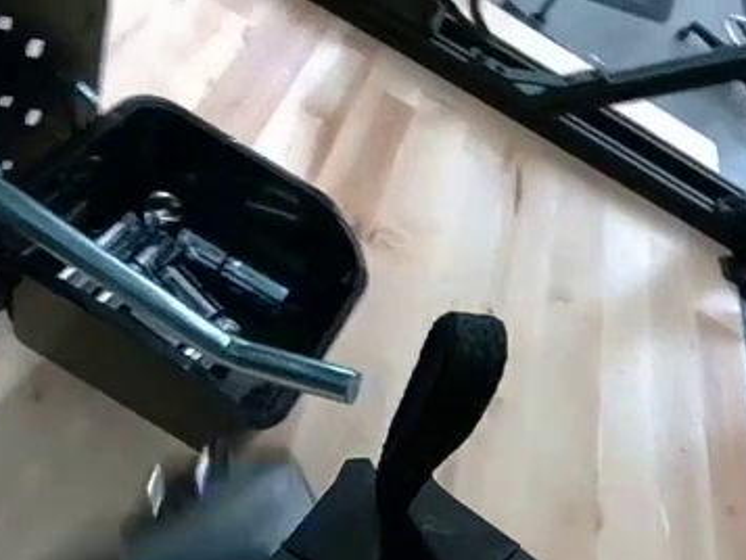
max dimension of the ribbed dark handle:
2.8 cm
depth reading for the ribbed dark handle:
7.9 cm
